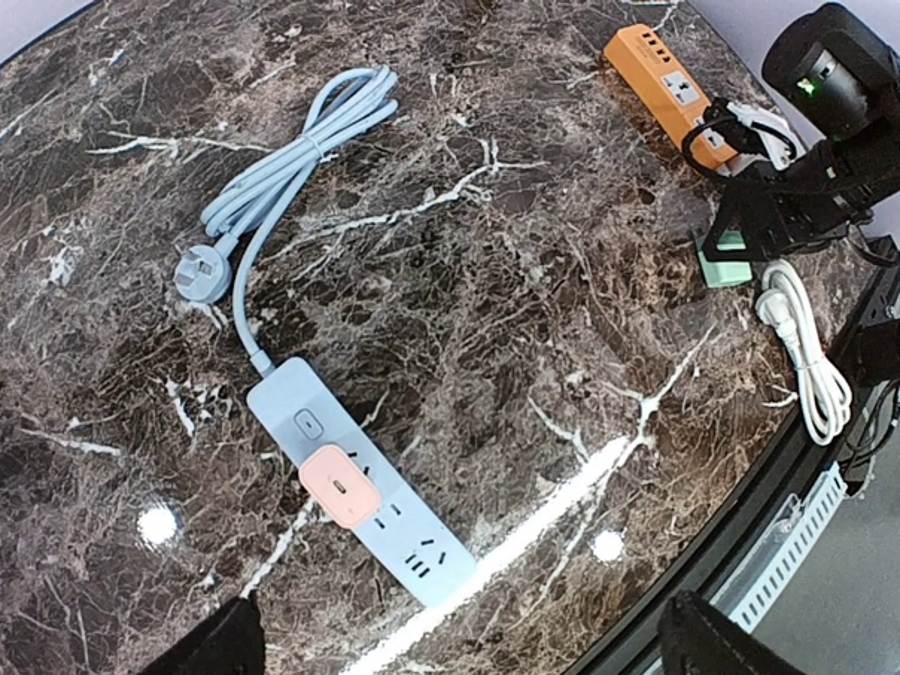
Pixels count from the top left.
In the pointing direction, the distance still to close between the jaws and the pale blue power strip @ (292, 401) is 19.1cm.
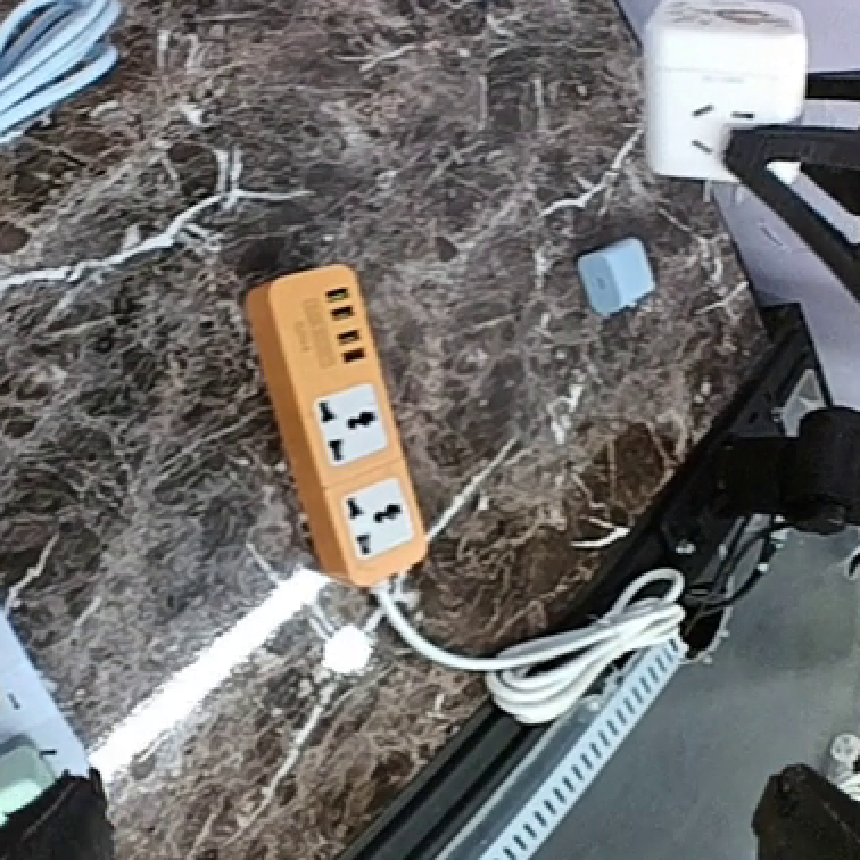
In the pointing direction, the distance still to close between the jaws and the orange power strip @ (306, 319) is 29.5cm.
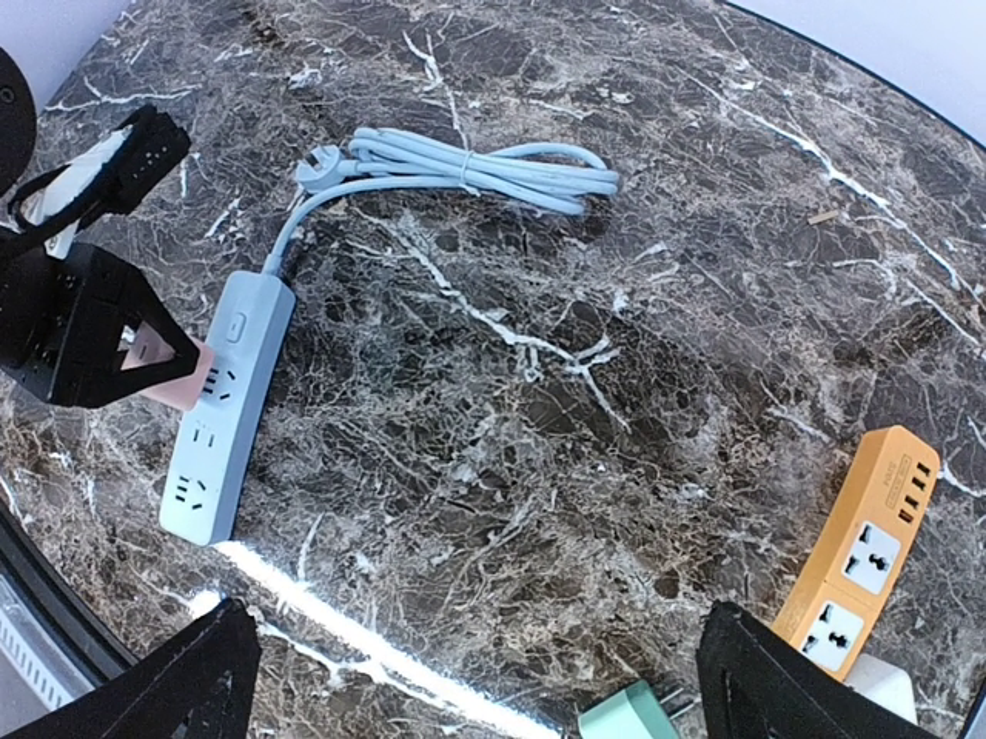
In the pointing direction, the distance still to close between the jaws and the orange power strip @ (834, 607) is 8.6cm.
